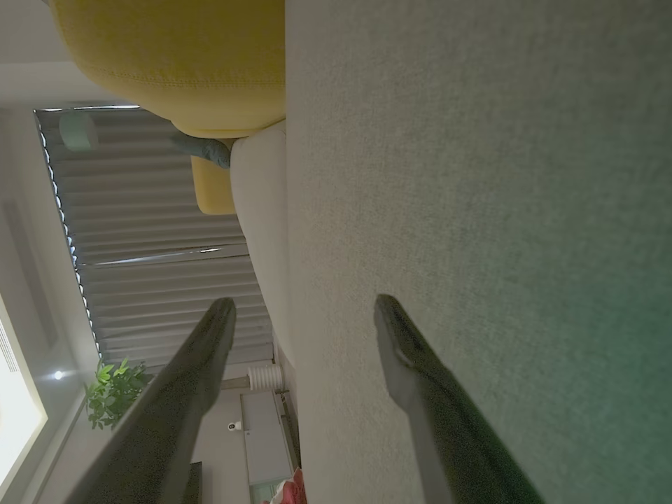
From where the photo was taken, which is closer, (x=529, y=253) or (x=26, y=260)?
(x=529, y=253)

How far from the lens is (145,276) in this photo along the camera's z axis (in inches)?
146.02

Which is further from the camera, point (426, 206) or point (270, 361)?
point (270, 361)

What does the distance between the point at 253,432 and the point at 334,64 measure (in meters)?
3.148

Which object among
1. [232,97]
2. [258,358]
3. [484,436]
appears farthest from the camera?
[258,358]

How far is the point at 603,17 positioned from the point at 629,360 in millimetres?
73

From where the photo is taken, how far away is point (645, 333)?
0.077 metres

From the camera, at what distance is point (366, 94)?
0.580ft

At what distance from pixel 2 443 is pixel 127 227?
7.291ft

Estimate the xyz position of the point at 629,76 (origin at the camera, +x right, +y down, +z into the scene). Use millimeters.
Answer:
(57, -34, 74)

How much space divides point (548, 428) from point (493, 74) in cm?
10.3

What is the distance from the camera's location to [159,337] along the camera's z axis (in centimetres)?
395.1

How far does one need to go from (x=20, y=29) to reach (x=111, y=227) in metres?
2.445

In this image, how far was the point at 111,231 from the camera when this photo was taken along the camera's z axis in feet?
11.450

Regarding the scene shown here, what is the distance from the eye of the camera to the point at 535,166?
0.097m

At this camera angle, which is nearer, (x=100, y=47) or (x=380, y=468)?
(x=380, y=468)

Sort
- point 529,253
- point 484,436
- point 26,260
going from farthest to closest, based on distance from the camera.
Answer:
point 26,260
point 529,253
point 484,436

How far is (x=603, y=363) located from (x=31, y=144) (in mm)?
4317

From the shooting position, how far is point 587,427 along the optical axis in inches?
3.54

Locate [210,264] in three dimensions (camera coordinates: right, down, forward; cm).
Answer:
(-146.1, 14.8, 389.0)

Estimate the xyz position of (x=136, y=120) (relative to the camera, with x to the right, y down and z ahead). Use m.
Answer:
(-1.950, -1.300, 3.284)

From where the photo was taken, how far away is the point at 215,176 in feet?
9.103

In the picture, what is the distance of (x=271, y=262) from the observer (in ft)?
2.506
